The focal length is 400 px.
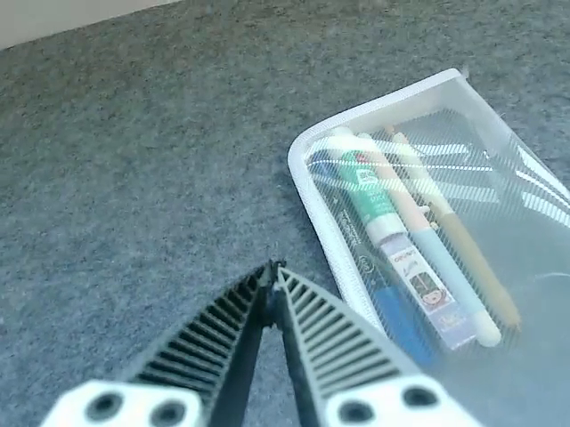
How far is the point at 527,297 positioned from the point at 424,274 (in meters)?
0.05

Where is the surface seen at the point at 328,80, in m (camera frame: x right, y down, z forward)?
(0.033, -0.107, 0.320)

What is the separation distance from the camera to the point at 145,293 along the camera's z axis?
0.24m

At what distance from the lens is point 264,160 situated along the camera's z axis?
0.28 meters

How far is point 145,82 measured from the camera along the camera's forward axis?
14.29 inches

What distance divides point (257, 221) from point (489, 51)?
221 mm

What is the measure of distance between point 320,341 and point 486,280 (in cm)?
14.5

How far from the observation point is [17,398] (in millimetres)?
220

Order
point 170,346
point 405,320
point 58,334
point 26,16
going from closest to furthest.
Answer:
point 170,346
point 405,320
point 58,334
point 26,16

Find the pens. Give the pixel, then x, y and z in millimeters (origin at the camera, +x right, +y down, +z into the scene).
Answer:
[402, 239], at (65, 14, 228)

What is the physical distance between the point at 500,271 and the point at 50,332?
25.4cm

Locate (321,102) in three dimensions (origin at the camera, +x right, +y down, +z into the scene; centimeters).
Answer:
(2.7, -8.5, 30.7)

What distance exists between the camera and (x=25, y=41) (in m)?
0.45

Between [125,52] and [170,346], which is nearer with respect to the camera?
[170,346]

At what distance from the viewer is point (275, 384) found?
197 millimetres

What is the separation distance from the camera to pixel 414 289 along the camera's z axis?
21.0cm

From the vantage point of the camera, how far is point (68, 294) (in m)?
0.25

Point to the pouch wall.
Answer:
[525,259]

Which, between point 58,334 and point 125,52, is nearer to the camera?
point 58,334
